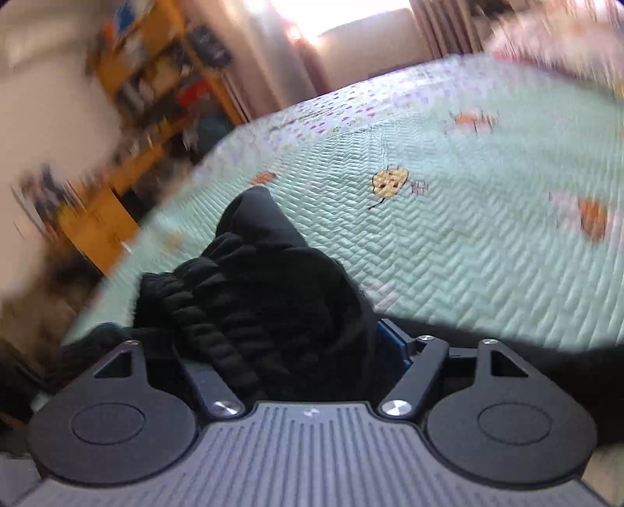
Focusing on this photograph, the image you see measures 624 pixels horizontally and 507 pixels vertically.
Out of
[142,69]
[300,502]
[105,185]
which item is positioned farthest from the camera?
[142,69]

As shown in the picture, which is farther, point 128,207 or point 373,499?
point 128,207

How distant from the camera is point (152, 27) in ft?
4.935

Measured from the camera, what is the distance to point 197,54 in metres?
1.707

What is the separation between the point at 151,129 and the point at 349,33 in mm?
1760

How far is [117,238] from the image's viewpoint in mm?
1453

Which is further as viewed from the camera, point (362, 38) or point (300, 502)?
point (362, 38)

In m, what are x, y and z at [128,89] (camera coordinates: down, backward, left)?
(-1.412, -1.837, 1.581)

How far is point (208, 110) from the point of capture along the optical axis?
6.589 ft

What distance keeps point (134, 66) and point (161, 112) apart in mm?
520

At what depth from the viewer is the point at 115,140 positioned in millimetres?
1946

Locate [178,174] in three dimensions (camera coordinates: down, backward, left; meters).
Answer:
(-0.651, -2.157, 1.108)

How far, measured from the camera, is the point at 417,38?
170.7 cm

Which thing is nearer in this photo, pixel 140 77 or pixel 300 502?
pixel 300 502

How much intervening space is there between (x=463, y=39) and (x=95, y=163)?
119.90 inches

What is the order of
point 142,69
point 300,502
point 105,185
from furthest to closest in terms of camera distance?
point 142,69 → point 105,185 → point 300,502

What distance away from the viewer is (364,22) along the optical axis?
1714mm

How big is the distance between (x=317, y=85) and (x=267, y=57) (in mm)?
474

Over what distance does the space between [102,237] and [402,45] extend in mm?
2485

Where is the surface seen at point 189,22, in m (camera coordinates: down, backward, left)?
(-1.830, -1.601, 0.973)

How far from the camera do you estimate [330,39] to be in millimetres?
1836

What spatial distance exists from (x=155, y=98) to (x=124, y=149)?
499 mm

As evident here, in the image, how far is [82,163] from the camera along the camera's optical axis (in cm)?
166.0
